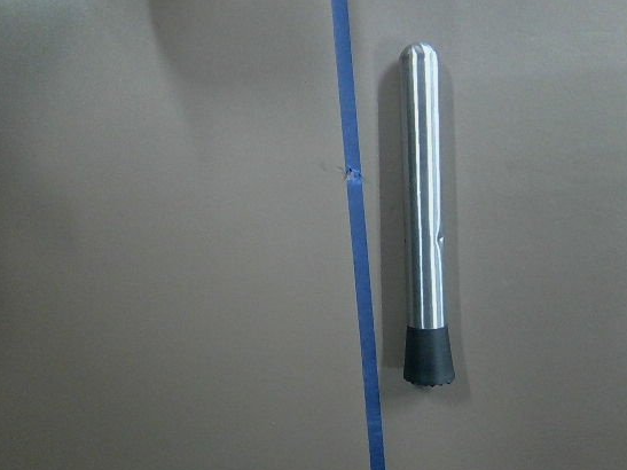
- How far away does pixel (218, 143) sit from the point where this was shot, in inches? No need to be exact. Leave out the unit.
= 13
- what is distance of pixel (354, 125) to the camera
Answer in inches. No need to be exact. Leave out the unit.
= 13
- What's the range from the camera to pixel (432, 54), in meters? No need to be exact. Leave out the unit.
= 0.32
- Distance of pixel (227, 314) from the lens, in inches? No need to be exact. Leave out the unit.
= 14
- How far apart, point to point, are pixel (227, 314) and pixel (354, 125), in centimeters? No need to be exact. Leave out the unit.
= 15
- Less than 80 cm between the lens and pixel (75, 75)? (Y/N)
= Y
